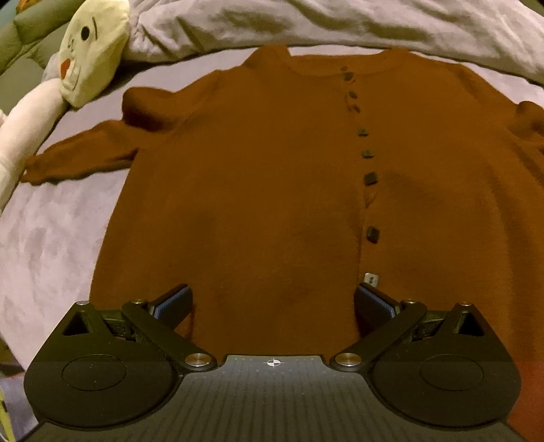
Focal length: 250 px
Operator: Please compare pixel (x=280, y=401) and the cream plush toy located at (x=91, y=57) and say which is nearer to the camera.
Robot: pixel (x=280, y=401)
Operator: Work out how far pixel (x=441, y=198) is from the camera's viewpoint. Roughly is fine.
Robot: 16 cm
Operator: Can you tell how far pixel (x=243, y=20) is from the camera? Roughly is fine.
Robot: 35 cm
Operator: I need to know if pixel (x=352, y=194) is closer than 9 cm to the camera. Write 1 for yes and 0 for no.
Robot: 0
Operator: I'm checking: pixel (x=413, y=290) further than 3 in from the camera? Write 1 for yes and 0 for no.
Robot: 1
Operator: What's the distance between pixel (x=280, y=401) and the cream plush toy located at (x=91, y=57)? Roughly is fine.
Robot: 64 cm
